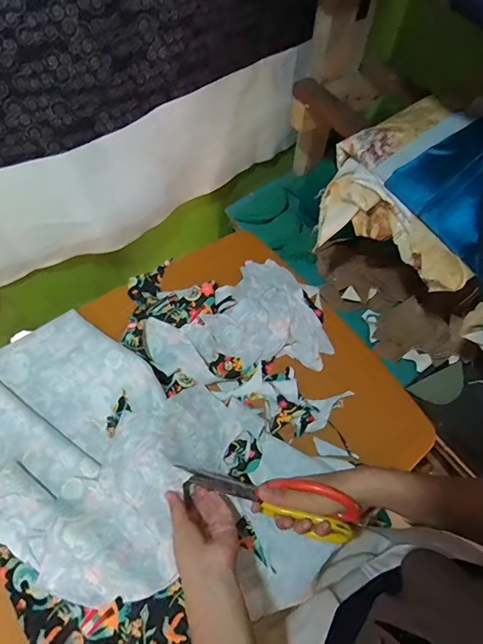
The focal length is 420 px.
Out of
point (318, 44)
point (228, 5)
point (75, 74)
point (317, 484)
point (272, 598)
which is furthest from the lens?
point (318, 44)

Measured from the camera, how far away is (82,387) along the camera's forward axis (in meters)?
0.59

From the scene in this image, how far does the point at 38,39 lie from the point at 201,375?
1.504 ft

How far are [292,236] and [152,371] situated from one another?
0.43 metres

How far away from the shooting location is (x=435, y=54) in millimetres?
779

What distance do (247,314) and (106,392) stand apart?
234 mm

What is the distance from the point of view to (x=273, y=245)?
0.85 metres

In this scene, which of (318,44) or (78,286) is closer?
(318,44)

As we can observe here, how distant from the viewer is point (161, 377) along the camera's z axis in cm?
59.8

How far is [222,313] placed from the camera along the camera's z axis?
2.132 ft

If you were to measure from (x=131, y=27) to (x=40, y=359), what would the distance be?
18.54 inches

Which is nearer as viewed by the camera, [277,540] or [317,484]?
[317,484]

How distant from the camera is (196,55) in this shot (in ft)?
2.12

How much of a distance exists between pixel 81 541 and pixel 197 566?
0.555 ft

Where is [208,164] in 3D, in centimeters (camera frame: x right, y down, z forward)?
(-6.7, -31.7, 84.2)

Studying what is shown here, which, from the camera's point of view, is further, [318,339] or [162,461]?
[318,339]

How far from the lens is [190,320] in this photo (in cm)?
63.1

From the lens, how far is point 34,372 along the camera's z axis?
0.60m

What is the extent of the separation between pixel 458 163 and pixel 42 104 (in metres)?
0.54

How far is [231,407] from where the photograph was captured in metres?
0.58

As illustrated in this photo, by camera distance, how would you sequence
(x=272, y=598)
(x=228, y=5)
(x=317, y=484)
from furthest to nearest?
(x=228, y=5)
(x=272, y=598)
(x=317, y=484)

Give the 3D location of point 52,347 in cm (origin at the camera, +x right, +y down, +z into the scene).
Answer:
(-28.2, 3.9, 62.3)

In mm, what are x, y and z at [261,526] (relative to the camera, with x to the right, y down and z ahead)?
(25, 251, 513)
